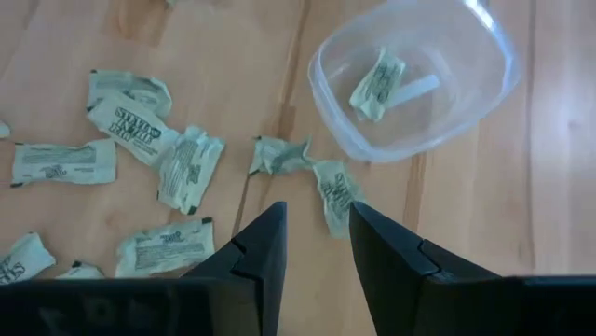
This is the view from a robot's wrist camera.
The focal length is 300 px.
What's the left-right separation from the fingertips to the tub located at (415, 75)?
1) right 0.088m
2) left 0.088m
1

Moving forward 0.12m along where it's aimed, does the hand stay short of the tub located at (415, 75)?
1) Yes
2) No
1

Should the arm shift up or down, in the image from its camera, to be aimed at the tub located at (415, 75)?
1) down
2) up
2

